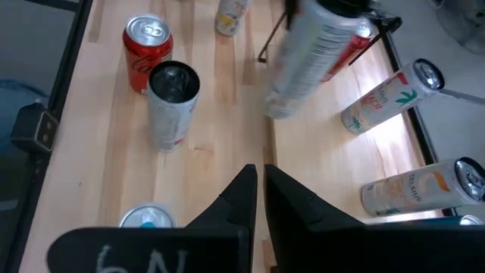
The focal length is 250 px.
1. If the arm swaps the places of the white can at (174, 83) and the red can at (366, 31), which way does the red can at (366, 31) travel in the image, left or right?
left
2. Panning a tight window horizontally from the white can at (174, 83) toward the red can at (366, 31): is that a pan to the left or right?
right
